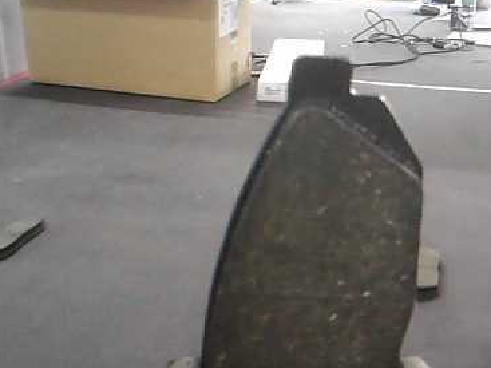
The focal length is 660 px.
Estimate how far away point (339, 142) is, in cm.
10.9
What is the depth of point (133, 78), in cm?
148.0
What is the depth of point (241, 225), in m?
0.11
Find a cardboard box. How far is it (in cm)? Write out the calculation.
Pixel: (169, 38)
Edges: (24, 27), (250, 44)
Size in the image = √((250 - 24)² + (44 - 27)²) = 227 px
Actual size ≈ 50.4 cm
Distance = focal length · actual size / size in the image = 660 · 50.4 / 227 = 146.5 cm
